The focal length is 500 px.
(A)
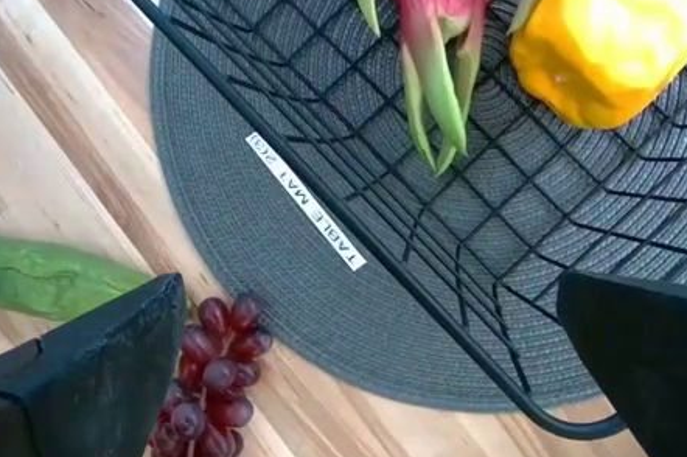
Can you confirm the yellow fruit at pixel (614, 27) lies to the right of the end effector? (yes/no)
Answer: yes
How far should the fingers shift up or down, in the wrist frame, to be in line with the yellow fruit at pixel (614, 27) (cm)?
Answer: 5.3 cm up
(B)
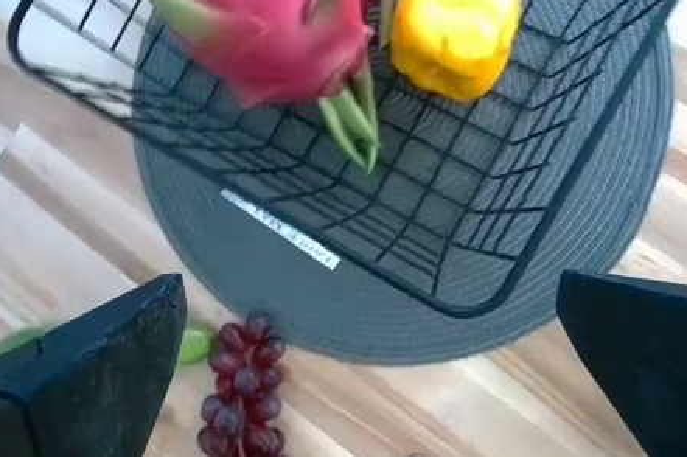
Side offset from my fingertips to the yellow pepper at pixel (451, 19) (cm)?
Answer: 5.8 cm to the right
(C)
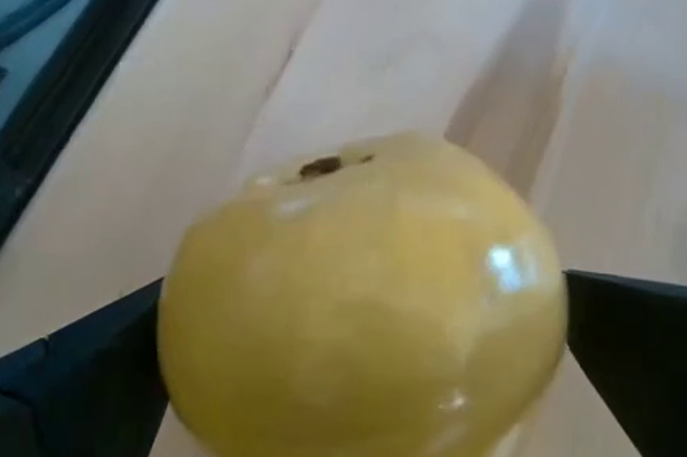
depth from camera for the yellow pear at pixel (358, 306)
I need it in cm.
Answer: 6.9 cm
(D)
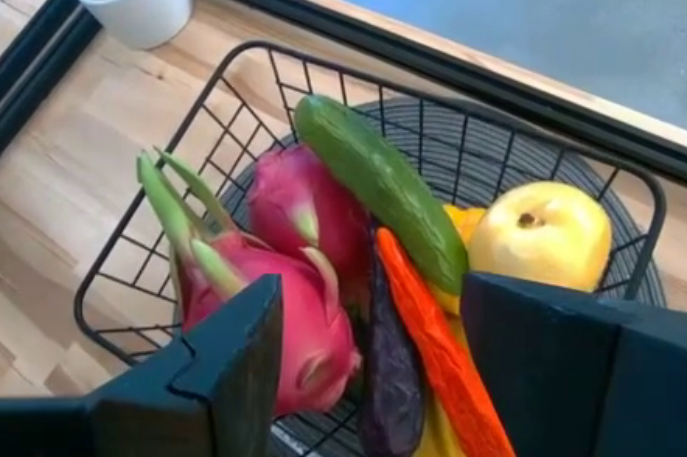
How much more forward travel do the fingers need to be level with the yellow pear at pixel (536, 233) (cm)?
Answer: 14.5 cm
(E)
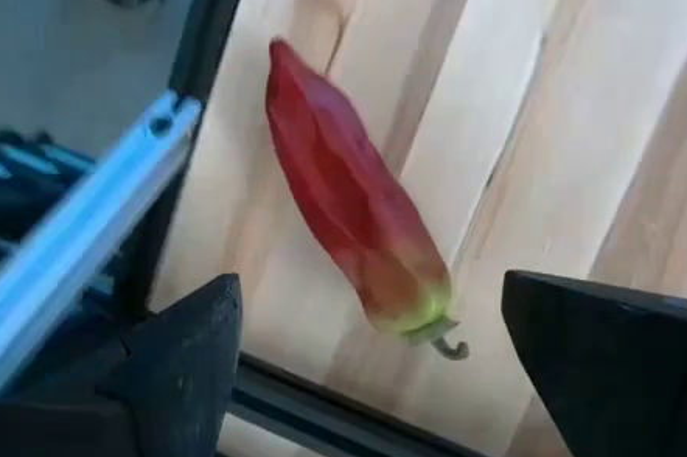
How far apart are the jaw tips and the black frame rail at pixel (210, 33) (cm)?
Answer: 16.9 cm
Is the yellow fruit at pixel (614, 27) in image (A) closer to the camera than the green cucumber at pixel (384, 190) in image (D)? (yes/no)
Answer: yes
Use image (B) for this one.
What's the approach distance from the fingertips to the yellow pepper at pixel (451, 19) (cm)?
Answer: 20.5 cm
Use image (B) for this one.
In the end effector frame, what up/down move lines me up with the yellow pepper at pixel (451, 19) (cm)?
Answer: 5.6 cm up
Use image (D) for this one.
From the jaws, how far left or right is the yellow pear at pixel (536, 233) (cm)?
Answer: 9.9 cm to the right
